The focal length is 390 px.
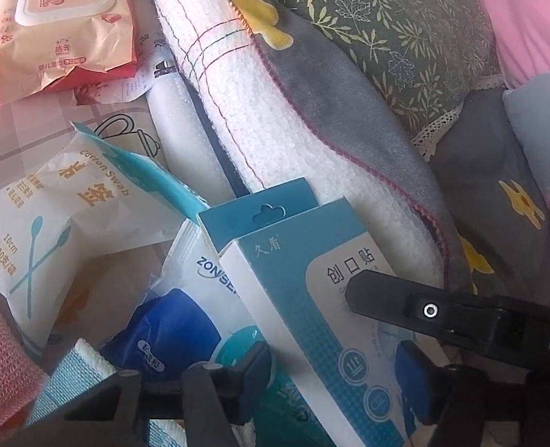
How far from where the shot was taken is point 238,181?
232 millimetres

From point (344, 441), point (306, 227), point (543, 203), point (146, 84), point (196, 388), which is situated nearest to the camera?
point (196, 388)

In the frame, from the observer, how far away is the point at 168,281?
0.172m

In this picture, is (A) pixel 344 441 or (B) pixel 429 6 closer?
(A) pixel 344 441

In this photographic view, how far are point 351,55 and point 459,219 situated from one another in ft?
0.504

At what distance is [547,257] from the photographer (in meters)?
0.335

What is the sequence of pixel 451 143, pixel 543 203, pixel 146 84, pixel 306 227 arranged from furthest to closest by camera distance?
pixel 543 203 > pixel 451 143 > pixel 146 84 > pixel 306 227

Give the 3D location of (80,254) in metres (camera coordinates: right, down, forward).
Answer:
(-0.094, 0.012, 0.167)

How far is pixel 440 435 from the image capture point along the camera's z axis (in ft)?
0.199

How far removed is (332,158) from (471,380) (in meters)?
0.149

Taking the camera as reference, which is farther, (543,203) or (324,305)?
(543,203)

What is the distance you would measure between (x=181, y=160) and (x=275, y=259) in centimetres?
13.0

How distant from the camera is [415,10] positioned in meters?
0.333

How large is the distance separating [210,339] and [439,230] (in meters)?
0.127

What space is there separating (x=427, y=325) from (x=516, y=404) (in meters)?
0.047

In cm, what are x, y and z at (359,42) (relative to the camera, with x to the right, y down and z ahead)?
(6.1, -14.3, 27.2)

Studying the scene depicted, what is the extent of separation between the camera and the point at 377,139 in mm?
208

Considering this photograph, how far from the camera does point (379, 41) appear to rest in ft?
0.915

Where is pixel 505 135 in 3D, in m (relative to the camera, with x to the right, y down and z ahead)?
(0.297, -0.124, 0.431)

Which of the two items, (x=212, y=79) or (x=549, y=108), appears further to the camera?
(x=549, y=108)

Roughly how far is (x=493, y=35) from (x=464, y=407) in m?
0.614

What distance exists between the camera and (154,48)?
26.0 cm

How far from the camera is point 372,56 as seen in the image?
27.4 centimetres
